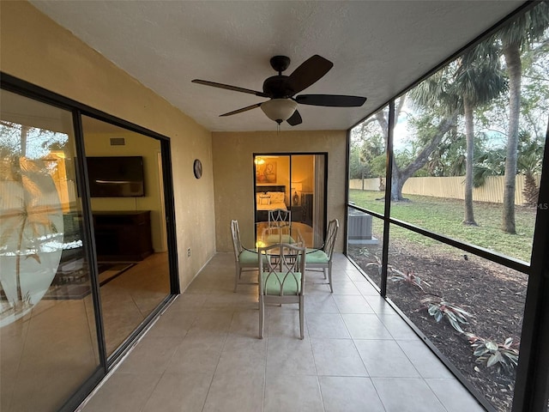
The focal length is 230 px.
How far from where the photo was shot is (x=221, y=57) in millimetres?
1643

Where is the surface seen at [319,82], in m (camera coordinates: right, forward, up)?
(0.42, 2.12, 1.15)

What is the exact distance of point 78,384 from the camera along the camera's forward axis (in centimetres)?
150

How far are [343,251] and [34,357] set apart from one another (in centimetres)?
411

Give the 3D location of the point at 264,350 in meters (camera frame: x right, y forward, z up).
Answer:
(-0.08, 1.89, -1.21)

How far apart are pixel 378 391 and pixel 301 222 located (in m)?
3.25

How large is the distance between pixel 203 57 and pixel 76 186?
4.10ft

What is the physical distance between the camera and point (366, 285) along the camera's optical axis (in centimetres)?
307

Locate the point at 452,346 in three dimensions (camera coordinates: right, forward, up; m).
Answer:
(1.49, 1.89, -1.17)

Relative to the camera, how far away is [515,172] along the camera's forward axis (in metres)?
1.33

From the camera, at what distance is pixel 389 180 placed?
2.62 meters

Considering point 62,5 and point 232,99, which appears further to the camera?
point 232,99

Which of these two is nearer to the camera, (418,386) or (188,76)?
(418,386)

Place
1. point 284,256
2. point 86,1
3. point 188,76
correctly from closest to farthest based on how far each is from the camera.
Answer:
point 86,1
point 188,76
point 284,256

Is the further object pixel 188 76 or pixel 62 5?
pixel 188 76

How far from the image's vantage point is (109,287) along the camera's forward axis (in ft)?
9.78

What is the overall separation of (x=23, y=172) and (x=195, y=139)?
92.9 inches

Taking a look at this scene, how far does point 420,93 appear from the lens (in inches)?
88.8

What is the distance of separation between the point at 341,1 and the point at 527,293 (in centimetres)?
181

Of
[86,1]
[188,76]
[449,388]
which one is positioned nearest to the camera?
[86,1]

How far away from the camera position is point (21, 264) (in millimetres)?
1201

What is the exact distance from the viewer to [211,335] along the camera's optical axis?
2082mm

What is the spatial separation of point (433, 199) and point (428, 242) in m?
0.44
